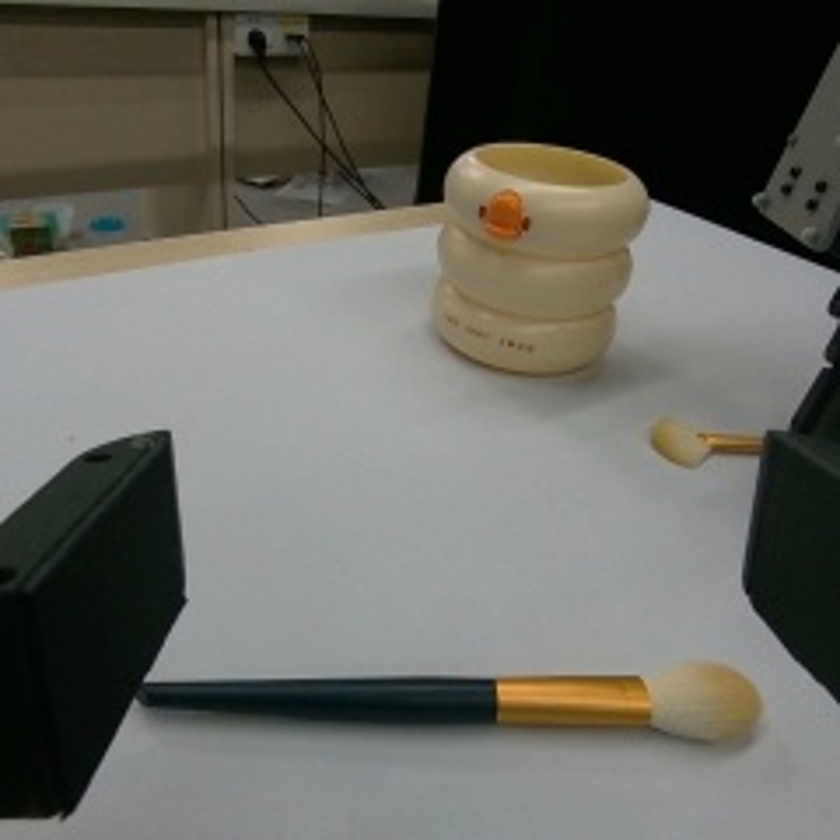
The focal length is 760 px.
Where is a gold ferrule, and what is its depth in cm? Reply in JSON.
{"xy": [544, 701], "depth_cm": 22.1}
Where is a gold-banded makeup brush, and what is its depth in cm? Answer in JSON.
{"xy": [698, 701], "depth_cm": 22.0}
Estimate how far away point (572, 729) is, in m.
0.23
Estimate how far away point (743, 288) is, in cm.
54.5
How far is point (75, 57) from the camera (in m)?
1.52
